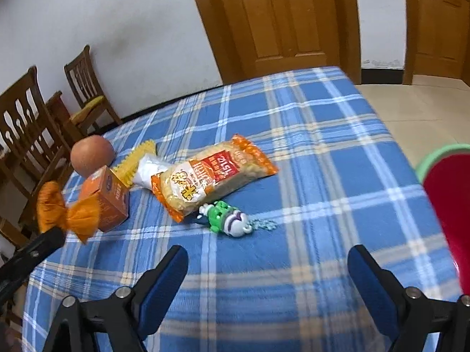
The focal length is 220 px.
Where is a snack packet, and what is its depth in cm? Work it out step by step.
Position in the image: (226, 166)
Opposite edges: (200, 151), (223, 196)
Span in pixels = sqrt((223 - 200)**2 + (196 - 151)**2) = 51 px
True span ~ 4.3 cm
Depth = focal length * true span / span in pixels = 220 * 4.3 / 51 = 18.5 cm
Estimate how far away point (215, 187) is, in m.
0.17
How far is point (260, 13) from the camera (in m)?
1.18
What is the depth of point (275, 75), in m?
0.33
